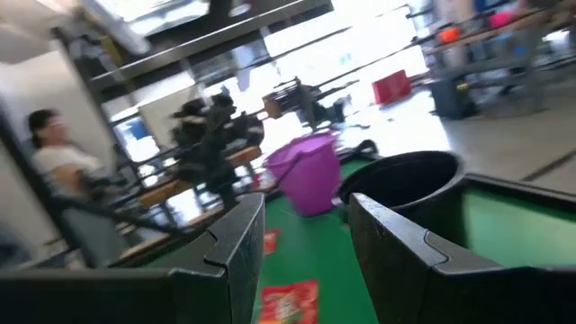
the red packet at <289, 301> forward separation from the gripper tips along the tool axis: 18.5 centimeters
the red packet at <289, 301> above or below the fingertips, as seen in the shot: below
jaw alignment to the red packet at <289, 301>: left: 0.6 centimeters, down: 23.9 centimeters
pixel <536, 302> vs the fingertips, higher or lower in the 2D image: lower
